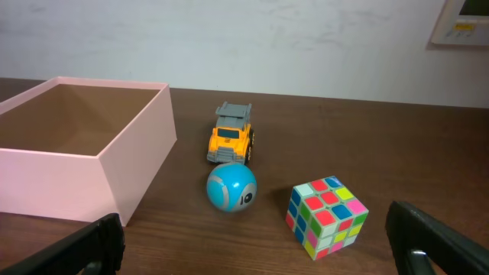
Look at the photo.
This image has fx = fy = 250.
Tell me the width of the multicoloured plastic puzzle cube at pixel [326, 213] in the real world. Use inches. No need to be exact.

Around 3 in, I'd say.

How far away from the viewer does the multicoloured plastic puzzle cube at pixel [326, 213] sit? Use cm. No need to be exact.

It's roughly 24 cm from the lens.

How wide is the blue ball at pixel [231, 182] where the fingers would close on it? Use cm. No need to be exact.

6 cm, roughly.

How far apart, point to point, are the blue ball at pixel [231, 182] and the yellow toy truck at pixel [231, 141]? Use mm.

The distance is about 95 mm.

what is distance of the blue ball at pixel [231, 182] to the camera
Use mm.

I'd estimate 276 mm.

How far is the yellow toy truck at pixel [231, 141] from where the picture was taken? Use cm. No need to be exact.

Estimated at 36 cm.

